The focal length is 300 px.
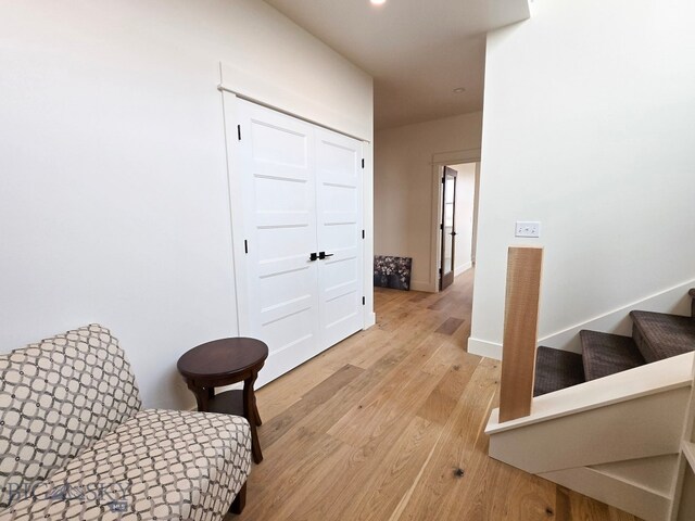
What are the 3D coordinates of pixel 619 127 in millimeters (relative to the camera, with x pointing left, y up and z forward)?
(-1857, 908, 2057)

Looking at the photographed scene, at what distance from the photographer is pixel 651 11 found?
1911 millimetres

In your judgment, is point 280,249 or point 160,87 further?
point 280,249

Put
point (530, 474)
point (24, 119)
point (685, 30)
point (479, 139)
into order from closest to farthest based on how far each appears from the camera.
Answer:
point (24, 119), point (530, 474), point (685, 30), point (479, 139)

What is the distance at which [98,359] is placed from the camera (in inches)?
49.3

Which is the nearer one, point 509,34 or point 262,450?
point 262,450

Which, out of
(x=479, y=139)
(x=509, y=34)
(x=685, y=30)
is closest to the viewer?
(x=685, y=30)

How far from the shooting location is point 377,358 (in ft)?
8.89

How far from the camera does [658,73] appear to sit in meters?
1.93

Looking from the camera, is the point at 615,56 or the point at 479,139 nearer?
the point at 615,56

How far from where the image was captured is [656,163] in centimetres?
198

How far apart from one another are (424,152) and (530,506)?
446cm

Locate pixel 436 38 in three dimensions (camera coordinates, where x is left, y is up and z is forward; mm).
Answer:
(-726, 1821, 2471)

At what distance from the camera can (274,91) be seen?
2.13 meters

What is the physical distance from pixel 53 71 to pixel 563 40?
3.00m

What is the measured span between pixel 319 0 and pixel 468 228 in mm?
5910

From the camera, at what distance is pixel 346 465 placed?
155 centimetres

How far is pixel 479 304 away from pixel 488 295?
0.11 meters

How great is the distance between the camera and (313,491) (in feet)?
4.61

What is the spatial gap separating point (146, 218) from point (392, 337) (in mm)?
2451

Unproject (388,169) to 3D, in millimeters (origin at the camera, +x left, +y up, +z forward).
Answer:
(-700, 1559, 5180)

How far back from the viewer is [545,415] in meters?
1.40

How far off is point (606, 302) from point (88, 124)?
10.9 ft
